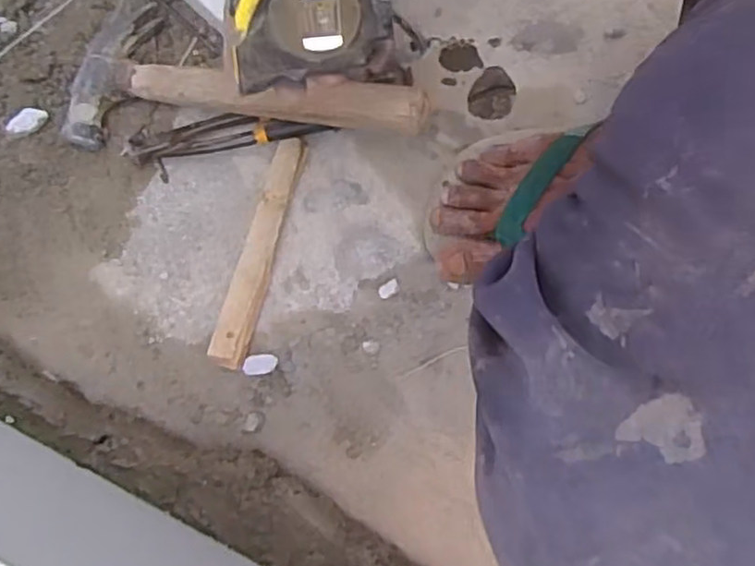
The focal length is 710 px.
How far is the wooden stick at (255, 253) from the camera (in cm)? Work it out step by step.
Endpoints: (295, 138), (222, 367)
Actual size: about 18.9 cm
Size in the image = sqrt((295 - 222)^2 + (367 - 138)^2) = 240 px
Depth = focal length * actual size / size in the image = 710 * 18.9 / 240 = 55.9 cm
